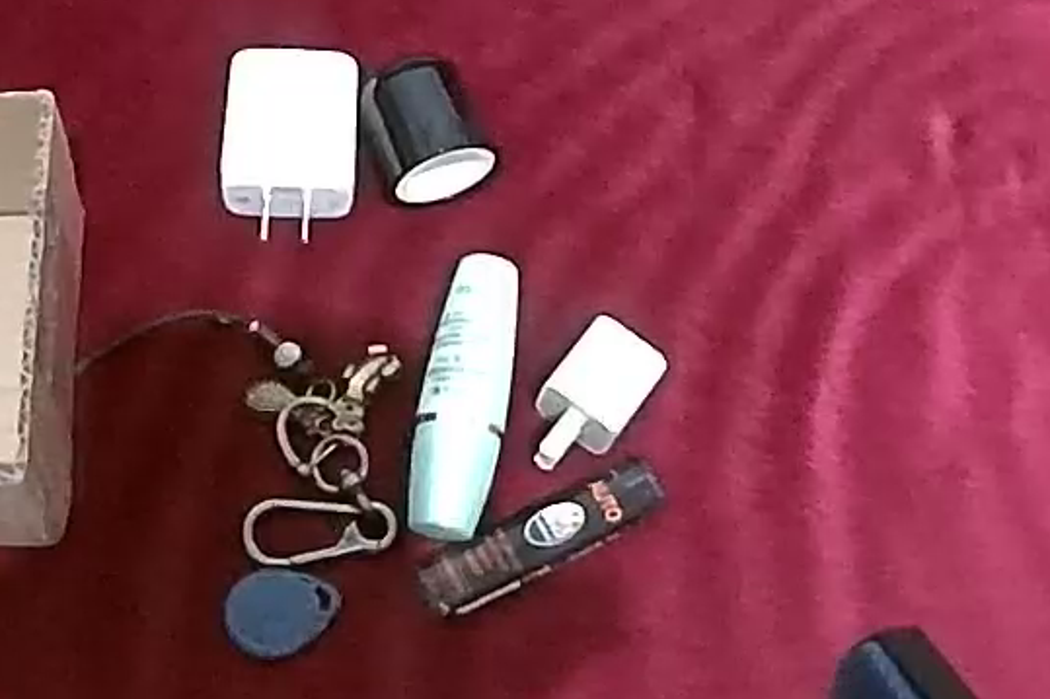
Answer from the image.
**Quick one: the white charger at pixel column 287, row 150 narrower than 0.7 in?**
no

**Which direction, right or left, would a robot push the dark battery to get it to the white charger?**
left

**To get to the dark battery, does the white charger need to travel up or down in the frame?**
down

